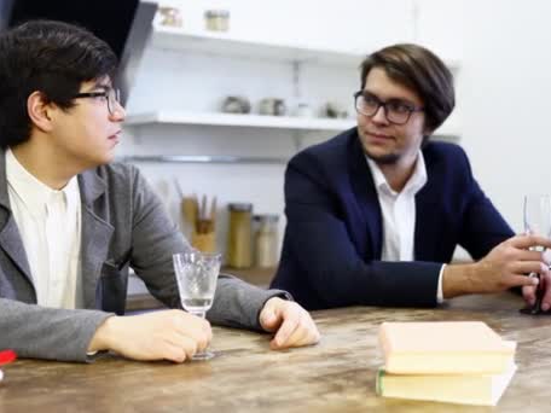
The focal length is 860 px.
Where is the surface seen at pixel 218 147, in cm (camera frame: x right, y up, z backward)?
(-26, 26, -388)

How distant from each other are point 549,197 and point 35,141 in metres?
1.11

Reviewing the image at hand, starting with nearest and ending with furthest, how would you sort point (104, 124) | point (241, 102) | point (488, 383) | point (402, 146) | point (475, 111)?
point (488, 383), point (104, 124), point (402, 146), point (241, 102), point (475, 111)

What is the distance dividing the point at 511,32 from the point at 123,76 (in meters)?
2.00

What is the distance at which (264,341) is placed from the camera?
156cm

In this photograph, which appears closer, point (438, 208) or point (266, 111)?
point (438, 208)

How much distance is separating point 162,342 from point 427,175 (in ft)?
4.32

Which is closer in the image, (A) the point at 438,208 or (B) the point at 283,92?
(A) the point at 438,208

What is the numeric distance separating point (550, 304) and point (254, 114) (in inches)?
87.3

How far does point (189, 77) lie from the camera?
12.3 ft

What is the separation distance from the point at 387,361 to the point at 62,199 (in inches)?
36.5

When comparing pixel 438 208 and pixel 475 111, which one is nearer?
pixel 438 208

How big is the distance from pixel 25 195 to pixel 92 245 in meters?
0.17

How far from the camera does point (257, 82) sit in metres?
3.97

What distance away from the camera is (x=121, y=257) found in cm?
194

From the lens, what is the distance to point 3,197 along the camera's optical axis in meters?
1.71

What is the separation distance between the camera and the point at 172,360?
4.46 feet

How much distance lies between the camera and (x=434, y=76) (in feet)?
7.84

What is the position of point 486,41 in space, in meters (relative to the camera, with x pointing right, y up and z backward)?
(1.06, 0.83, -4.34)

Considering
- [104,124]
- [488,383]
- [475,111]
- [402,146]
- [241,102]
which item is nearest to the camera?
[488,383]

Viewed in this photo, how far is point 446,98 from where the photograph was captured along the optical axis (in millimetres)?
2439

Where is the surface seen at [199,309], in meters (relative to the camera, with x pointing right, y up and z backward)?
(-0.13, -0.18, -1.46)

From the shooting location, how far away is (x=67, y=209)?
1.84 metres
